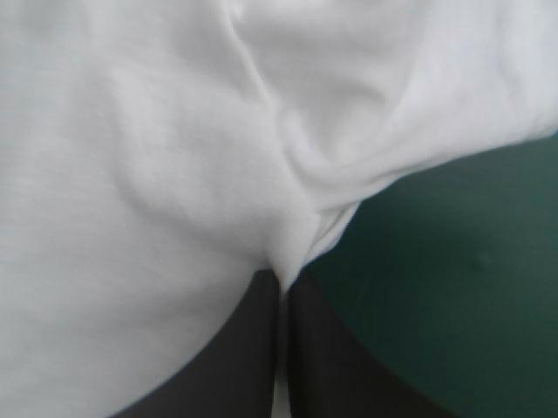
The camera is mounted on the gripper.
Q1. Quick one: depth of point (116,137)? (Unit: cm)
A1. Approximately 12.5cm

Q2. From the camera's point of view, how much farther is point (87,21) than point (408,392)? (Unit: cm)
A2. Approximately 5.7cm

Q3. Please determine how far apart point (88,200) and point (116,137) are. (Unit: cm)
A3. Approximately 2.1cm

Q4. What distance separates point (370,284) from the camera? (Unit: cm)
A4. Approximately 13.5cm

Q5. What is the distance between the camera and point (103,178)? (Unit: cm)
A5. Approximately 12.7cm

